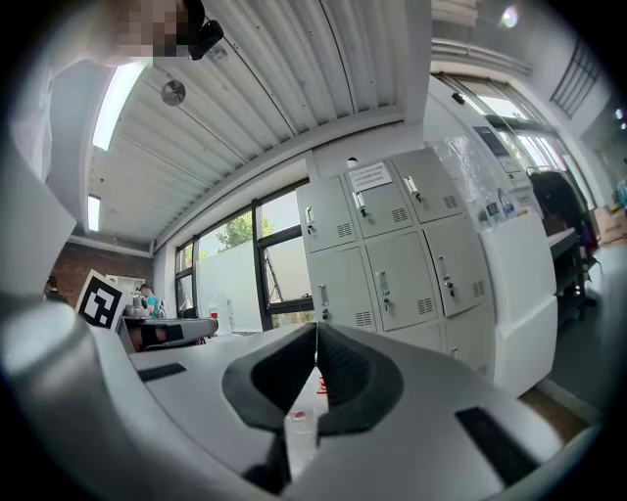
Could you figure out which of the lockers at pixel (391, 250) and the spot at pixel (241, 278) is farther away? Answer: The spot at pixel (241, 278)
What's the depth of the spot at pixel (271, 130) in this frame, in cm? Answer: 135.3cm
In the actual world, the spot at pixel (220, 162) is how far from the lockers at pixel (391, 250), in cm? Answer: 215.5cm
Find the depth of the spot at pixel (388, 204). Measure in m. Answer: 0.699m
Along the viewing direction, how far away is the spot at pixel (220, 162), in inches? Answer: 61.5in
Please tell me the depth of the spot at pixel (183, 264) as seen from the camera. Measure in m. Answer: 2.720m
